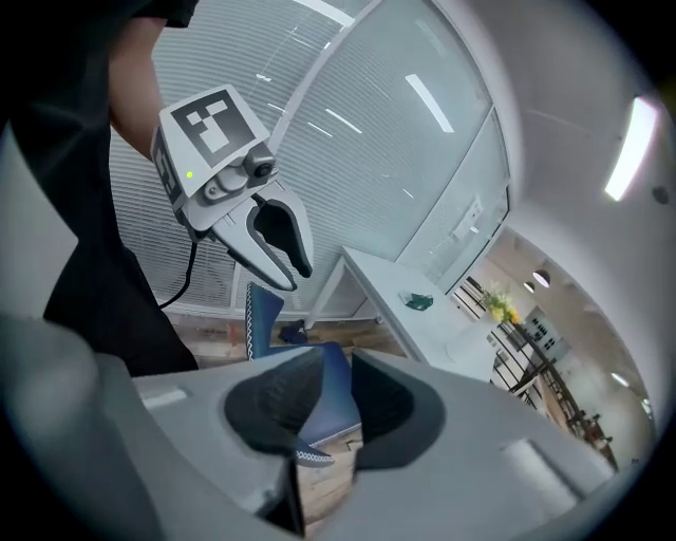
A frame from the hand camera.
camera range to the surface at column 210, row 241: 66 centimetres
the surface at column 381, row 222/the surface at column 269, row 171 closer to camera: the surface at column 269, row 171
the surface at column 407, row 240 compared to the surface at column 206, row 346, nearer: the surface at column 206, row 346
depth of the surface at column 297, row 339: 111 centimetres
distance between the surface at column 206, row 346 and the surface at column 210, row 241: 63 centimetres
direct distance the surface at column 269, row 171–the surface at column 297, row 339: 119 centimetres
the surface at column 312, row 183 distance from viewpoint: 70 centimetres
